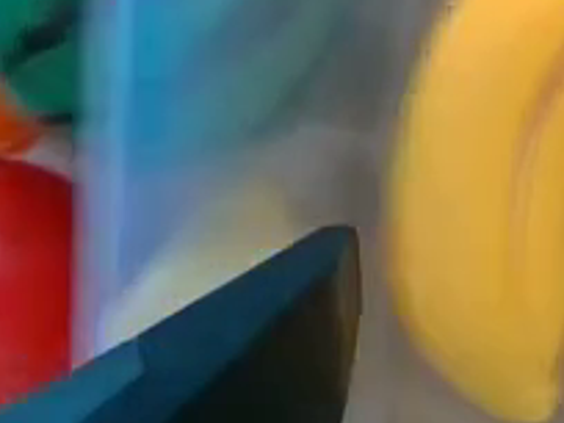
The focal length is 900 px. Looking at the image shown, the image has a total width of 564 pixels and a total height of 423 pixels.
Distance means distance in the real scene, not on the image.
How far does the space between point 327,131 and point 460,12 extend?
4.2 centimetres

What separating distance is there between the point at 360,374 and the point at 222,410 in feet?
0.427

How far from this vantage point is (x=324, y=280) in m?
0.094

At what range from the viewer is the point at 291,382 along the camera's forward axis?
8.8 centimetres

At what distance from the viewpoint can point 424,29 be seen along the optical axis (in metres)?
0.175

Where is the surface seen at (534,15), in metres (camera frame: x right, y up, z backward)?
(0.039, 0.031, -0.135)

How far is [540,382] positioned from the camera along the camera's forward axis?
0.155 m

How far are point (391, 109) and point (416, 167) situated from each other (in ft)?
0.123

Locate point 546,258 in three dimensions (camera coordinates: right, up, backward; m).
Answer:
(0.044, -0.008, -0.148)

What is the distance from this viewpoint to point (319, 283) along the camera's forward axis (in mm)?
93

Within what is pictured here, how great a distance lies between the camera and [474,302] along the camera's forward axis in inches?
5.92

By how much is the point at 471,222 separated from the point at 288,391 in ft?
0.222

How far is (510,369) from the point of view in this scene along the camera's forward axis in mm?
154

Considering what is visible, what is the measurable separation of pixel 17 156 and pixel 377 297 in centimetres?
8.5

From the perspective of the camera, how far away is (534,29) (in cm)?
13.6

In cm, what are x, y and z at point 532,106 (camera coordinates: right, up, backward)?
(4.0, 1.7, -14.0)

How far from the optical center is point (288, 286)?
0.297ft
